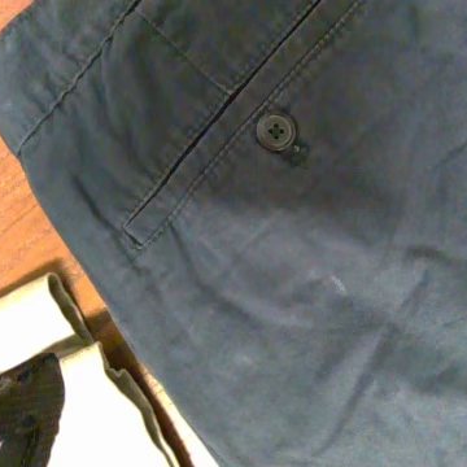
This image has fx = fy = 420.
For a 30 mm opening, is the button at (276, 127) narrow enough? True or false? True
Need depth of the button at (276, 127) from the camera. 165 mm
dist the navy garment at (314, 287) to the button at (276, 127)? 64 mm
